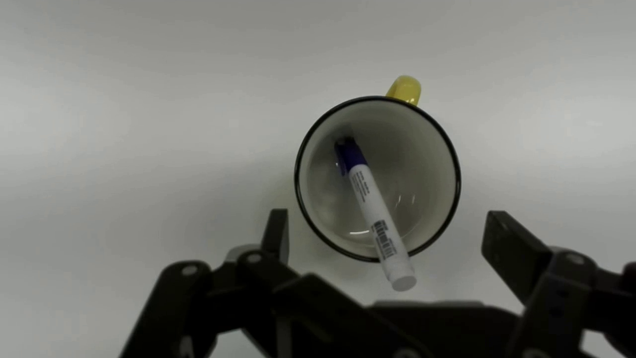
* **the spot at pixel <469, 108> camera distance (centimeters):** 31.1
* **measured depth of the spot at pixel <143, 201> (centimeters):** 27.8
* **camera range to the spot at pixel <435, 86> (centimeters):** 31.0
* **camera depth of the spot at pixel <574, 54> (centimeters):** 32.5
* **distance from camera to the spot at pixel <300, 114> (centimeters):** 29.7
